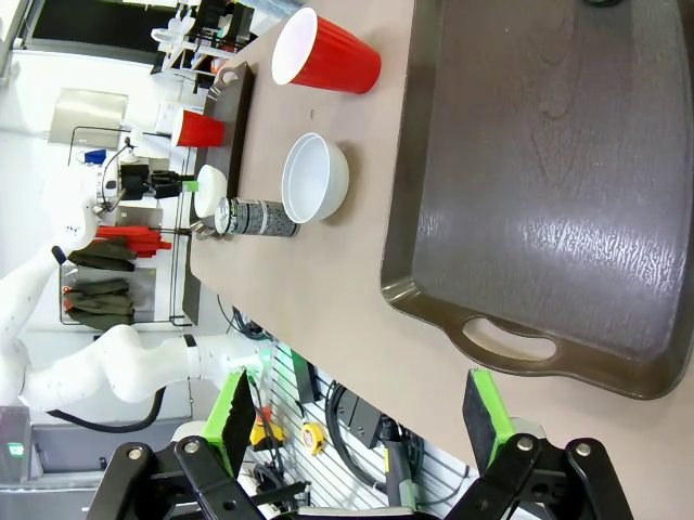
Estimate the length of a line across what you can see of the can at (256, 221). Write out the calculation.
True size ~ 4.7 cm
Opposite edges: (256, 234), (258, 200)
Size in the image = sqrt((258 - 256)**2 + (234 - 200)**2) = 34 px
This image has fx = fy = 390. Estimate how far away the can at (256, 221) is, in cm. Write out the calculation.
Depth = focal length * true size / size in the image = 390 * 4.7 / 34 = 53.9 cm
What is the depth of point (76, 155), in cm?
311.0
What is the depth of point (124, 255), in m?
3.429
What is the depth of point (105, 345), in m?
0.784
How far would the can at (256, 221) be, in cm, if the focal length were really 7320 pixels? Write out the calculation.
Depth = focal length * true size / size in the image = 7320 * 4.7 / 34 = 1011.9 cm
